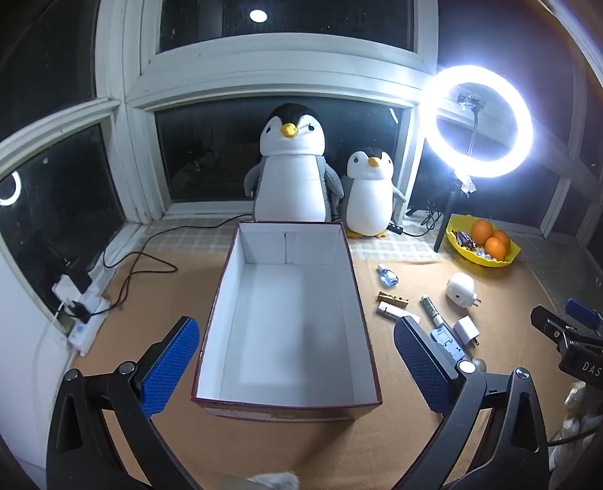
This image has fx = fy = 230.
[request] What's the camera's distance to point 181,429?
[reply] Approximately 21.4 centimetres.
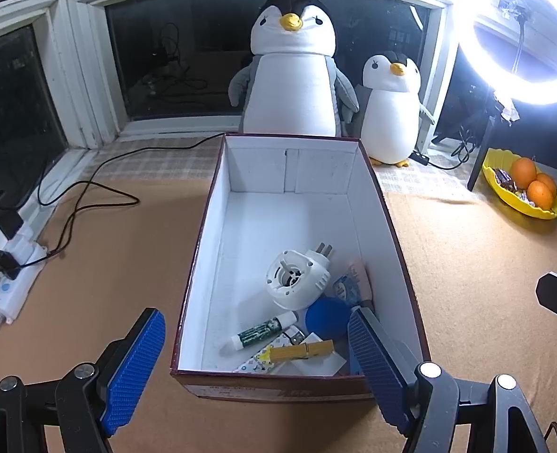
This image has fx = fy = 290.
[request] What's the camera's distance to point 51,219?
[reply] Approximately 39.2 centimetres.
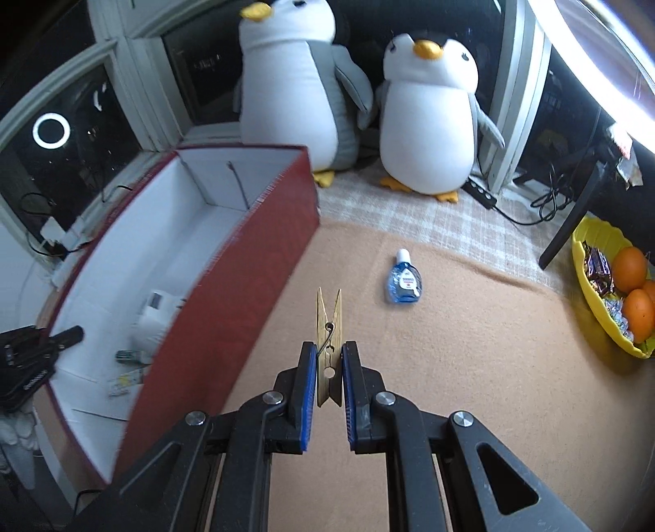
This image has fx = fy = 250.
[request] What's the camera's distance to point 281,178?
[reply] Approximately 17.6 centimetres.
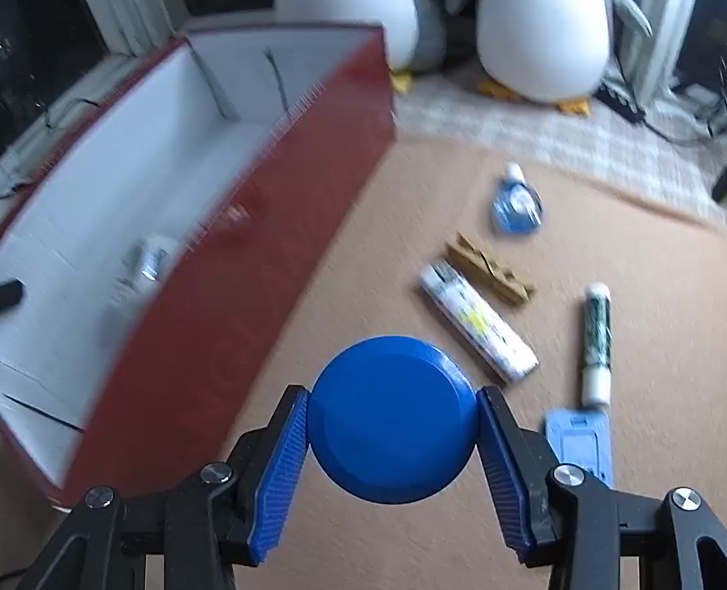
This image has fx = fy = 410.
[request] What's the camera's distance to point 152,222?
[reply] Approximately 30.6 centimetres.
